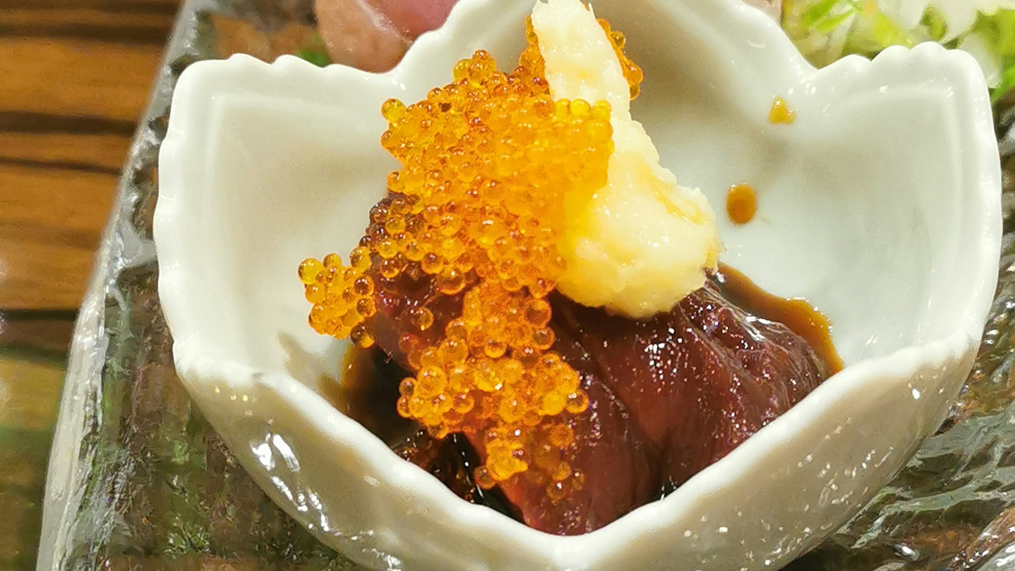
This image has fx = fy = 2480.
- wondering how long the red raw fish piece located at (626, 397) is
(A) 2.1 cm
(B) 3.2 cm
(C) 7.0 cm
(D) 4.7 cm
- D
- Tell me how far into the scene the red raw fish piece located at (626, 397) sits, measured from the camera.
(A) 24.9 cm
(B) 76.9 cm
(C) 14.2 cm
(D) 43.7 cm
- A
